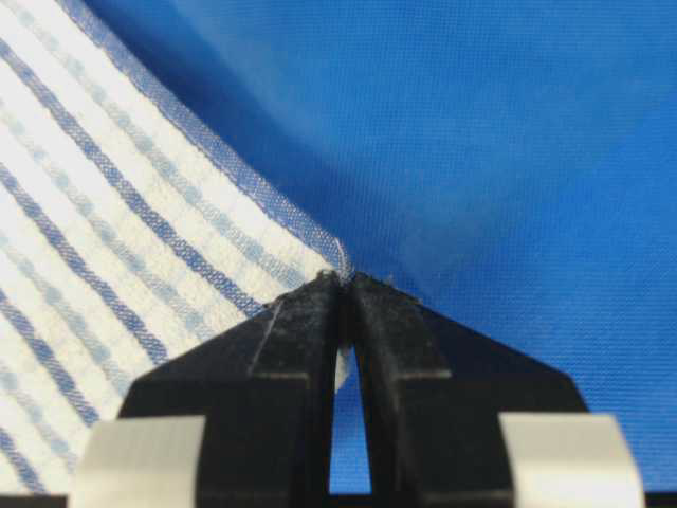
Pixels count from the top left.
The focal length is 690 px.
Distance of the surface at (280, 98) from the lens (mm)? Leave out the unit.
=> 221
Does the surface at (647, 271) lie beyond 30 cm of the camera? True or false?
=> false
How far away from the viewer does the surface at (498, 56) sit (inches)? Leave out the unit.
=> 8.5
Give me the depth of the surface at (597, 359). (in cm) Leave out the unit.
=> 19.9
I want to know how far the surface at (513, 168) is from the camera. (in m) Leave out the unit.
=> 0.210
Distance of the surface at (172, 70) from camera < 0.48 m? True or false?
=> true
